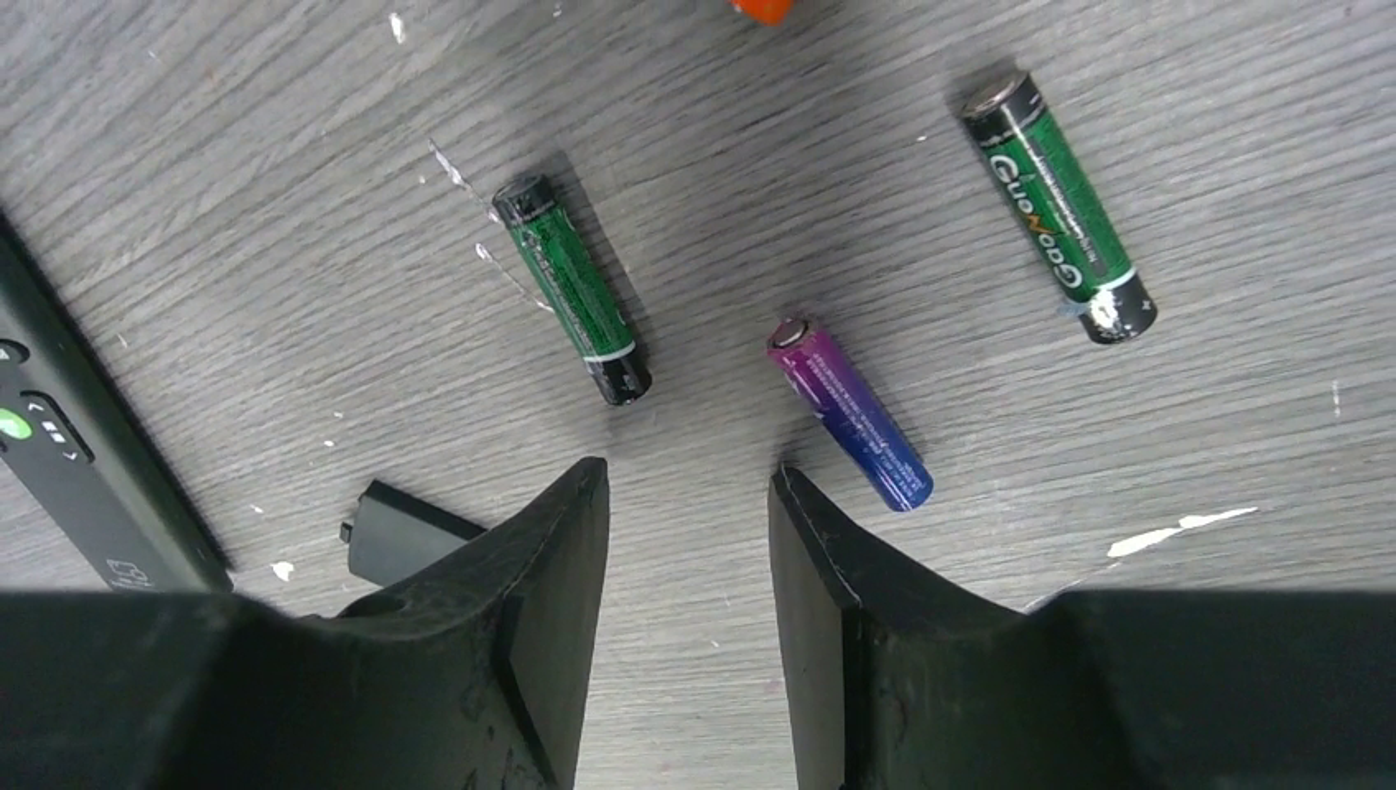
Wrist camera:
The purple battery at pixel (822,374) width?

about 1.0 centimeters

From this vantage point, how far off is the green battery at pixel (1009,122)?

about 9.1 centimeters

